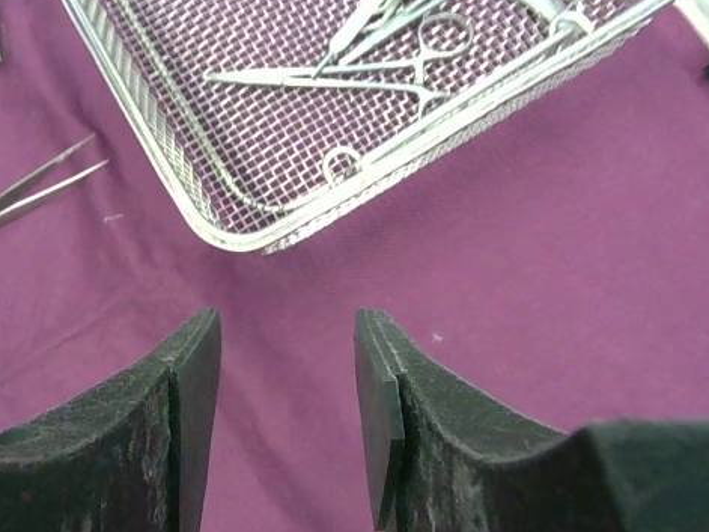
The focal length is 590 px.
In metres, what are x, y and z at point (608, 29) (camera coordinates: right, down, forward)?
(0.102, -0.095, 0.241)

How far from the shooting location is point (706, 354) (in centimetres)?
29.4

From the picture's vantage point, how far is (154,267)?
0.298 m

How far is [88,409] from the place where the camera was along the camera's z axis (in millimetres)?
84

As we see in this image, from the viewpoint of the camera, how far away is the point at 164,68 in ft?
1.013

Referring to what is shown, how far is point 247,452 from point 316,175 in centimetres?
14.1

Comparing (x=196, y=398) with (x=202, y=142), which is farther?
(x=202, y=142)

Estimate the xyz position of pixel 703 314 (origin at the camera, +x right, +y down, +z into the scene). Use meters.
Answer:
(0.168, 0.023, 0.297)

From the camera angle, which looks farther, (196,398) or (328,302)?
(328,302)

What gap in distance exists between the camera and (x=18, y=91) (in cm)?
31.0

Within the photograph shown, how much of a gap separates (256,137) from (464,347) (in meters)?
0.150

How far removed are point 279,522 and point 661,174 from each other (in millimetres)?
255

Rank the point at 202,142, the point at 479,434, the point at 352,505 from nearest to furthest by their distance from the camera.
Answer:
the point at 479,434, the point at 352,505, the point at 202,142

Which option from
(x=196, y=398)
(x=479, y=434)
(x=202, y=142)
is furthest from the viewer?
(x=202, y=142)

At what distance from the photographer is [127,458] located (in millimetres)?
69

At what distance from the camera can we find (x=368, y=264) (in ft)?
0.984

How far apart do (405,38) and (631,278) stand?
0.545 ft

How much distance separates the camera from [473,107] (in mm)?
238

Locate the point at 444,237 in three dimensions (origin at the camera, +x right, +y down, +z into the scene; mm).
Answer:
(45, -15, 302)

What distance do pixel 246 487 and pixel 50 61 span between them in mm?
249

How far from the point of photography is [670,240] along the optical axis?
0.301 m

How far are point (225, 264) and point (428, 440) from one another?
0.238m

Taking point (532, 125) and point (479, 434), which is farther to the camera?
point (532, 125)
